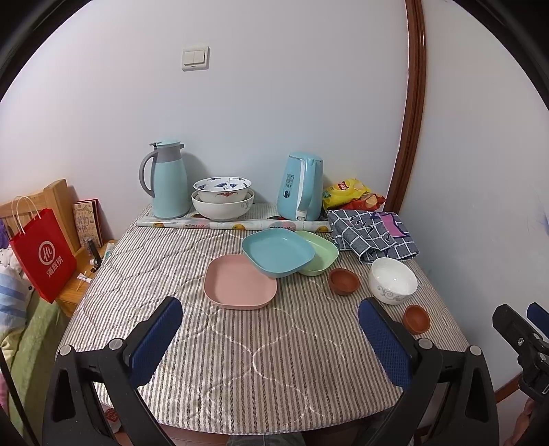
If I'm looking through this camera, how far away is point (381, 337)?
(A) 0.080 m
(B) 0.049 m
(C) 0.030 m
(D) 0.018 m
(A)
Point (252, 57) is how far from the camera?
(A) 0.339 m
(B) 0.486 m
(B)
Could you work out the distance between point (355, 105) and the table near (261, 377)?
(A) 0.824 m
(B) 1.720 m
(A)
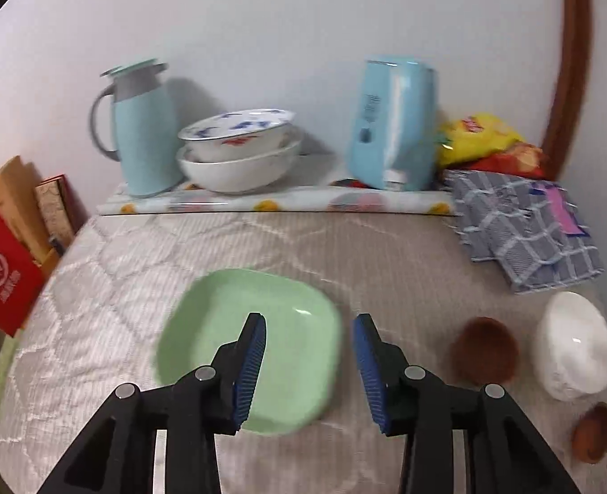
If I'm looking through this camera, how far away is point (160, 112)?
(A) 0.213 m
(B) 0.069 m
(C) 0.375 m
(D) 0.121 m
(C)
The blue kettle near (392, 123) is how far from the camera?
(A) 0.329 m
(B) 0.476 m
(A)
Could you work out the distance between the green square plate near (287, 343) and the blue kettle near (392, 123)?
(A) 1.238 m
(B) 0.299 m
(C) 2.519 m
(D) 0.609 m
(B)
